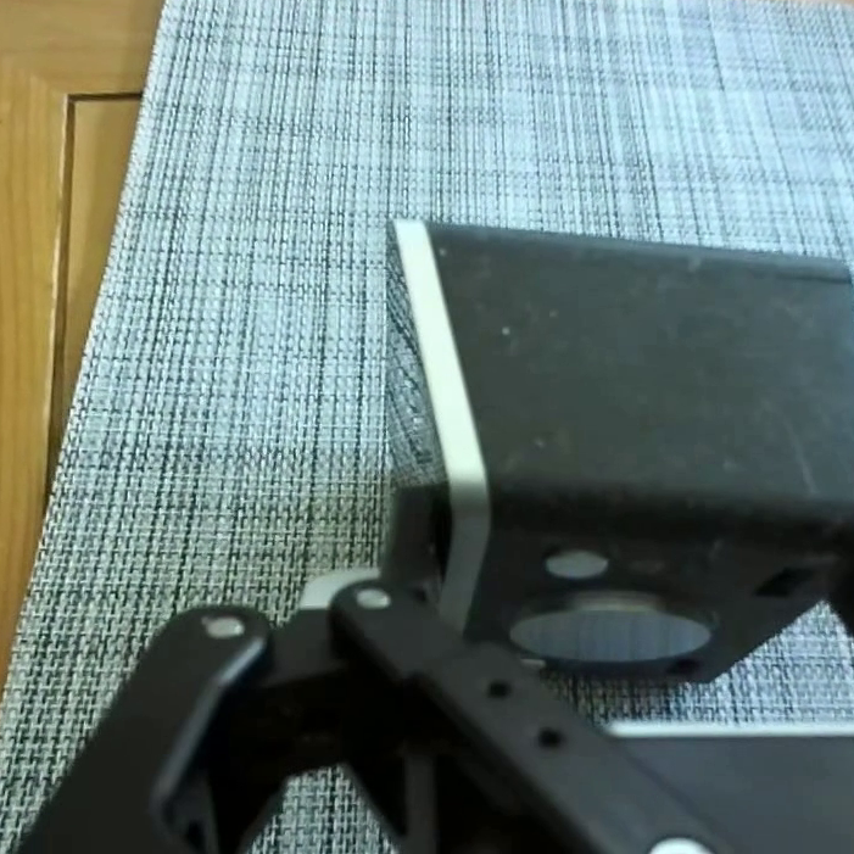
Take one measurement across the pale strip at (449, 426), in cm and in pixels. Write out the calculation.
True size ≈ 6.6 cm
Edge pixels: (426, 225), (470, 606)
Apparent size = √((470 - 426)² + (606 - 225)²) = 384 px
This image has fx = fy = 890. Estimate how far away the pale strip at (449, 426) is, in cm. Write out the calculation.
Depth = focal length × true size / apparent size = 890 × 6.6 / 384 = 15.3 cm
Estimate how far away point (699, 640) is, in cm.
16.6
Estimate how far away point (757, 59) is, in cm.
34.4
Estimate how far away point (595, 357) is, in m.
0.147
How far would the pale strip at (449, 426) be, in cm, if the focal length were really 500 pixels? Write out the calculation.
Depth = focal length × true size / apparent size = 500 × 6.6 / 384 = 8.6 cm
